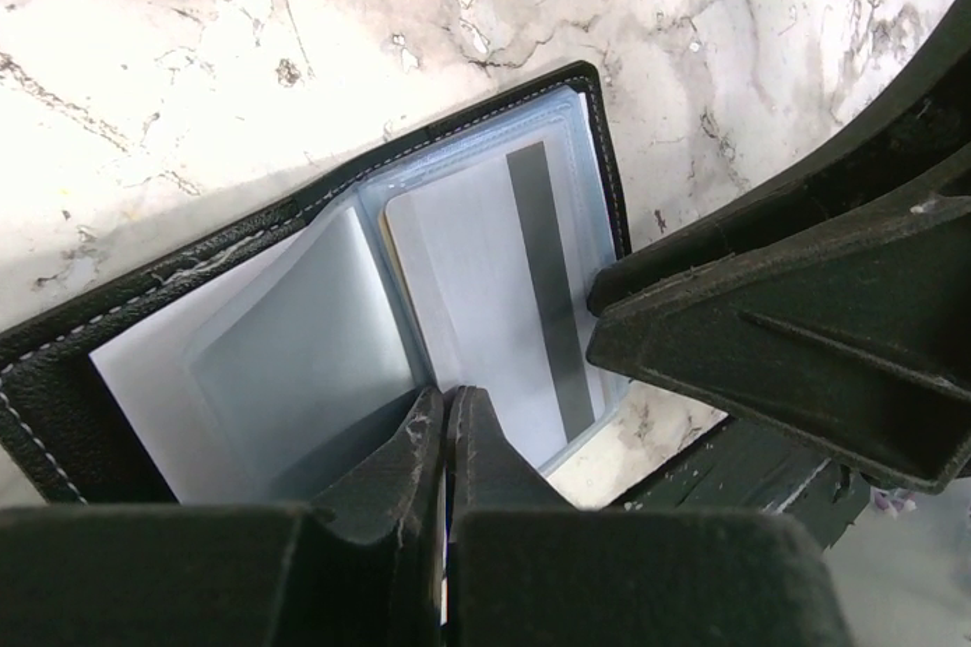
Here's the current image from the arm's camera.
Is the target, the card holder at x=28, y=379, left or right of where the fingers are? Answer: left
